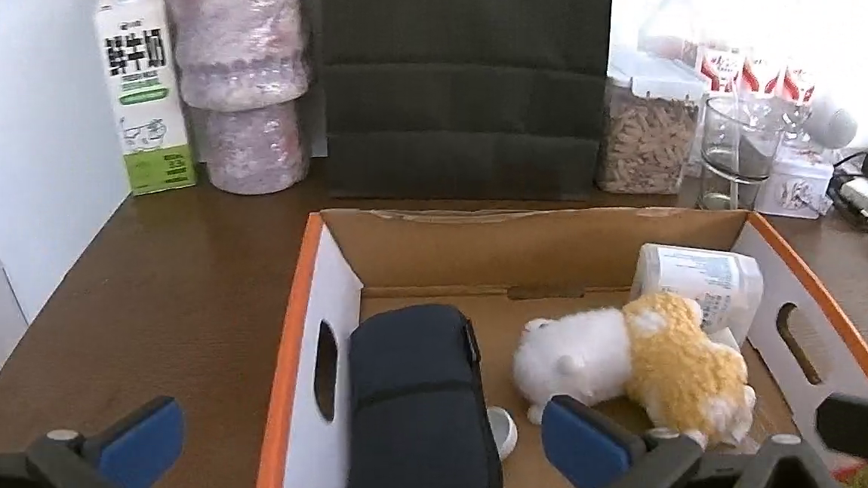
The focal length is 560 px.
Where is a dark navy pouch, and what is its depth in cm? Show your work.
Position in the image: (422, 413)
Edge pixels: (349, 414), (487, 414)
Apparent size = 487 - 349 = 138 px
Physical size ≈ 7.2 cm
Depth = focal length · physical size / apparent size = 560 · 7.2 / 138 = 29.2 cm
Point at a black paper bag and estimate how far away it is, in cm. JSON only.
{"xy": [466, 22], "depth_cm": 44.6}
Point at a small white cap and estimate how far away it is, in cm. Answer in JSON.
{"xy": [503, 428], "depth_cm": 27.8}
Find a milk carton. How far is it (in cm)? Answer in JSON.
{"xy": [143, 81], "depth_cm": 50.7}
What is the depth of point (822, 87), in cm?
48.5
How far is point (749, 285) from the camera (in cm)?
29.5
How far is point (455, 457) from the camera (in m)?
0.251
